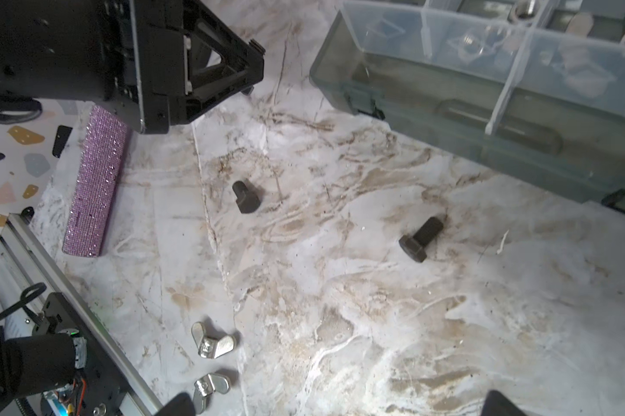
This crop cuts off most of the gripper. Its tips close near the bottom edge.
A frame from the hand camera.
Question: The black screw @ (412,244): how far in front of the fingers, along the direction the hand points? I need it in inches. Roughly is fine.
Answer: 5

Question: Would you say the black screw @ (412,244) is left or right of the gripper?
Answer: right

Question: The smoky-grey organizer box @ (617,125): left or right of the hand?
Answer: right

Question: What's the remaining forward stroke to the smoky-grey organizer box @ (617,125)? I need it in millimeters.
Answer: 152

